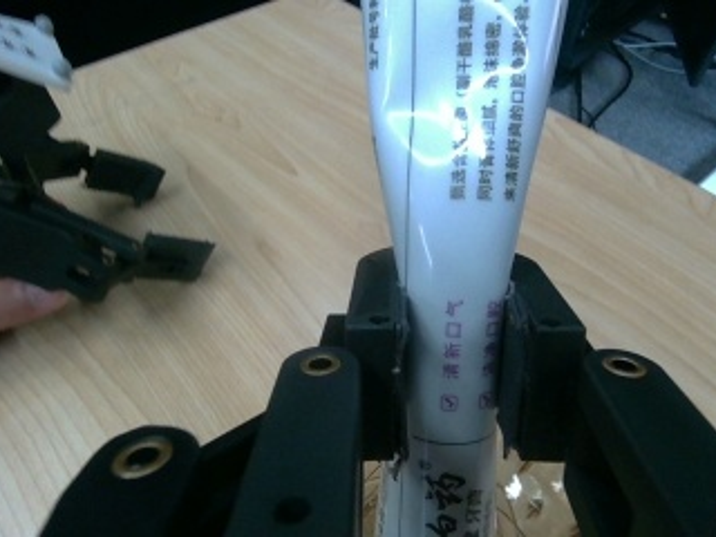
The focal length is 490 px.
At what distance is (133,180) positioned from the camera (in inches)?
12.13

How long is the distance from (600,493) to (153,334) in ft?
0.784

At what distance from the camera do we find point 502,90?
0.073 m

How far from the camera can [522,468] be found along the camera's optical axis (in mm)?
205

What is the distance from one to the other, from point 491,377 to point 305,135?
11.99 inches

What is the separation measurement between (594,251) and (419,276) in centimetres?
23.9

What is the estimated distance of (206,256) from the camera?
0.897 ft

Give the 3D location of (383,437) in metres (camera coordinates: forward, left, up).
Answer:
(0.082, -0.004, -0.028)

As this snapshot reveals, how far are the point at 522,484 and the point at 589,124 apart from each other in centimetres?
137.9

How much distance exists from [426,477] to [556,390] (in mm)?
33

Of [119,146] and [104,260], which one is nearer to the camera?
[104,260]

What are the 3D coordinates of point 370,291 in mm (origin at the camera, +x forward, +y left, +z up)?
(87, -2, -4)

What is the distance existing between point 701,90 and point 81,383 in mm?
1797

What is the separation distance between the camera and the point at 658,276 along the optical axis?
0.887ft

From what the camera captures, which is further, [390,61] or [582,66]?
[582,66]

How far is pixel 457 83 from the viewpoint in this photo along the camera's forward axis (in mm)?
74

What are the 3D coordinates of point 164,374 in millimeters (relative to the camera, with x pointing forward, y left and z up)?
(245, 94, -52)

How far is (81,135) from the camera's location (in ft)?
1.217

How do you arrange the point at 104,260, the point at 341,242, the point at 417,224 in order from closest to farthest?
the point at 417,224 < the point at 104,260 < the point at 341,242

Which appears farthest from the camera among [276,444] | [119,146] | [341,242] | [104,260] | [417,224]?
[119,146]

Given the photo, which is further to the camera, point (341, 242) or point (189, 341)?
point (341, 242)

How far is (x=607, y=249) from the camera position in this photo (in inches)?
11.17

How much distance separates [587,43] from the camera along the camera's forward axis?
141.6 cm
